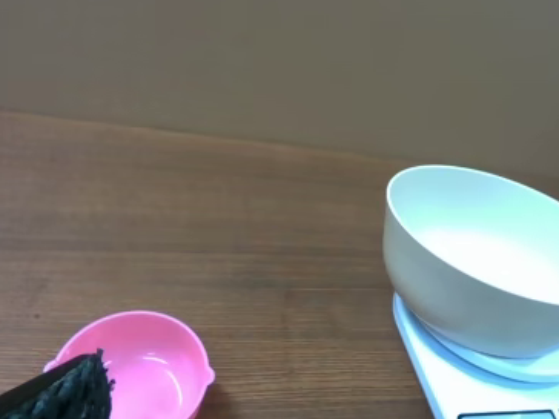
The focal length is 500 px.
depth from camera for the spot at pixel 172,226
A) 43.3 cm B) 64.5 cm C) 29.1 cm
A
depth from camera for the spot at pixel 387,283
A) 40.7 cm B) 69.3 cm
A
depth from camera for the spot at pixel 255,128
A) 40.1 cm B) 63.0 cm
B
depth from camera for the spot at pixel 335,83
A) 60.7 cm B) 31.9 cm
A
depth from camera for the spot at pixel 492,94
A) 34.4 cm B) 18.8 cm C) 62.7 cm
C
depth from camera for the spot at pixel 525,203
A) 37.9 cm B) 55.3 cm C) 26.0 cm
A
